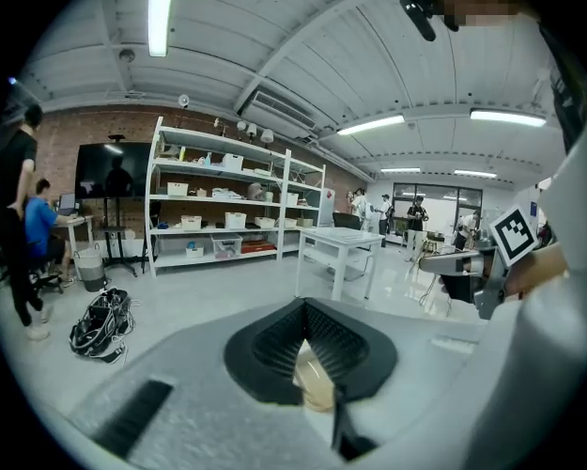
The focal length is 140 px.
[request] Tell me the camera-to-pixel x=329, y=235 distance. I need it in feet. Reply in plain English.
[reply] About 4 feet.
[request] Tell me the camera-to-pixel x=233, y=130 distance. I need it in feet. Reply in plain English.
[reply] About 7 feet.
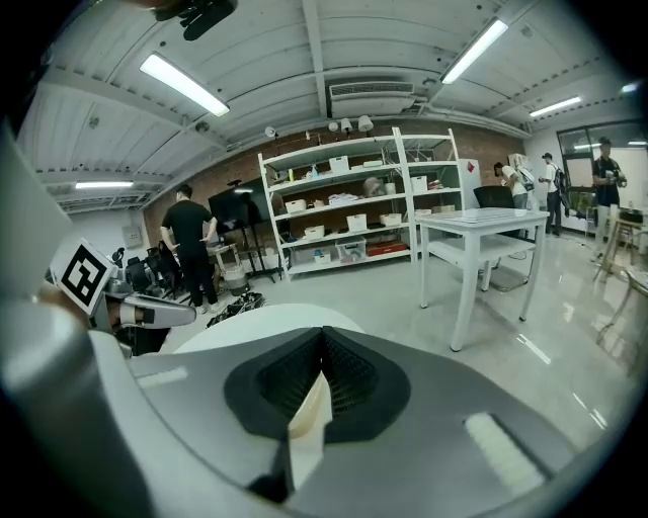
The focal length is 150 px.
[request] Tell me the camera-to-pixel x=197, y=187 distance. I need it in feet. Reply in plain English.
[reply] About 9 feet.
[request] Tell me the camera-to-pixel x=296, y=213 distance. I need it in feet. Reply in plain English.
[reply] About 7 feet.
